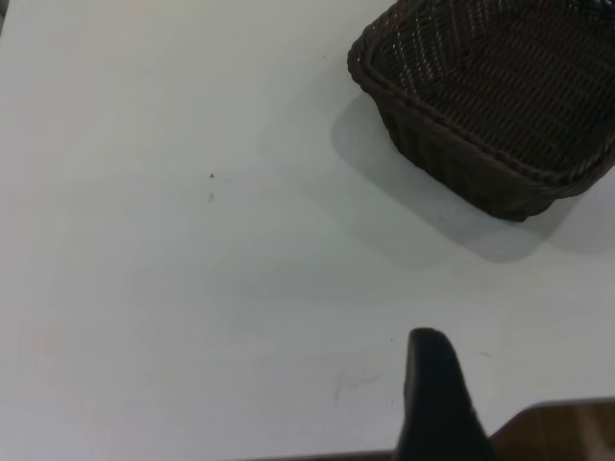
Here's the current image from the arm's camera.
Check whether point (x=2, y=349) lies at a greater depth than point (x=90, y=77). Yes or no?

No

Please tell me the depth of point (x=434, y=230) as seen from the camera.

That's 18.7 inches.

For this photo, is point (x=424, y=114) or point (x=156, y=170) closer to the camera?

It's point (x=424, y=114).

